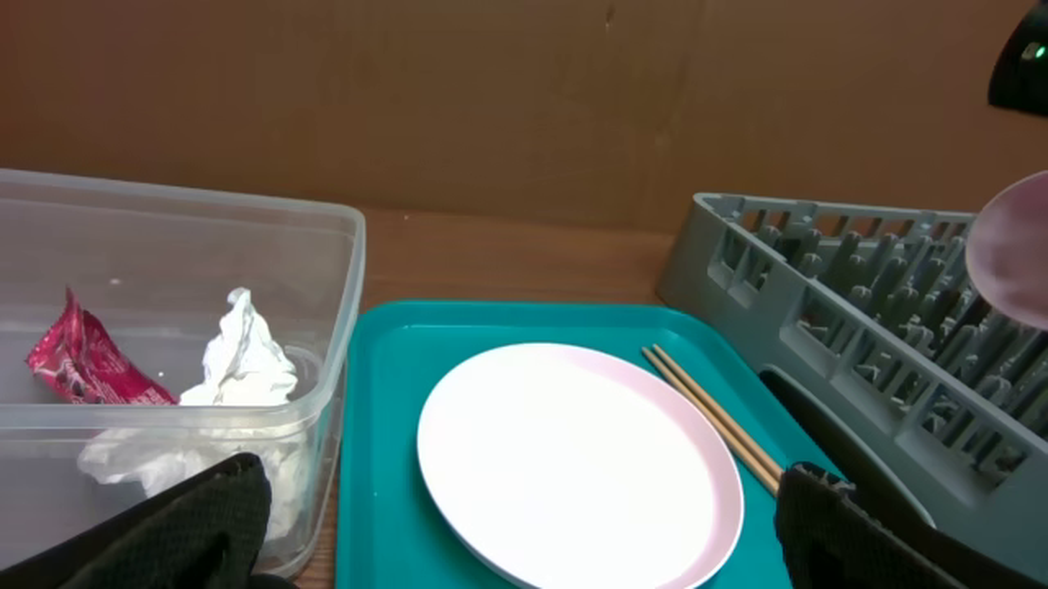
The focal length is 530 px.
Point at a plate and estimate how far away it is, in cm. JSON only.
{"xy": [580, 473], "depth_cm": 31.1}
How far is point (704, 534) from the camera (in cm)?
27.6
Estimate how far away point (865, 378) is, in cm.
34.8
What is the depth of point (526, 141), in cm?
58.6
